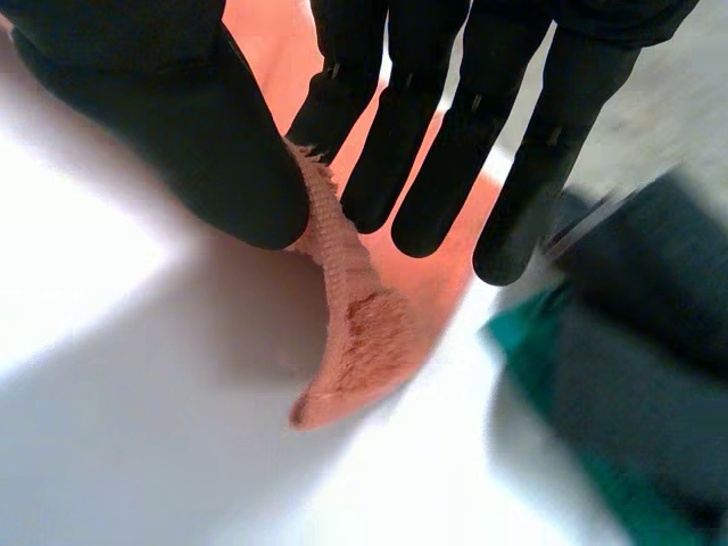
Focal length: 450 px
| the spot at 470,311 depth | 10.2 in |
